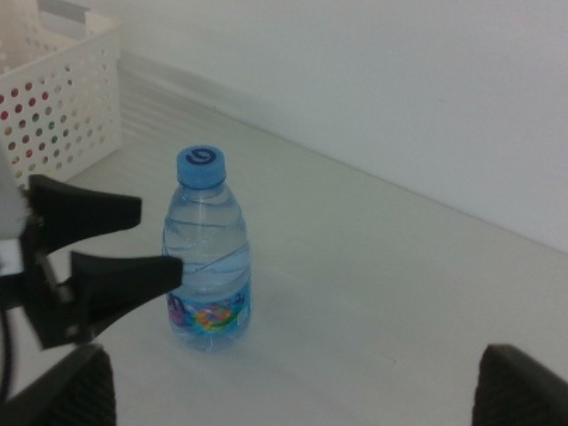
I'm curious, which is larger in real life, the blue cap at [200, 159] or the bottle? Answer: The bottle.
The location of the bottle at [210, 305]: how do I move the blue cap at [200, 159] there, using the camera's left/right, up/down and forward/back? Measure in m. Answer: Right 0.003 m; down 0.099 m; forward 0.042 m.
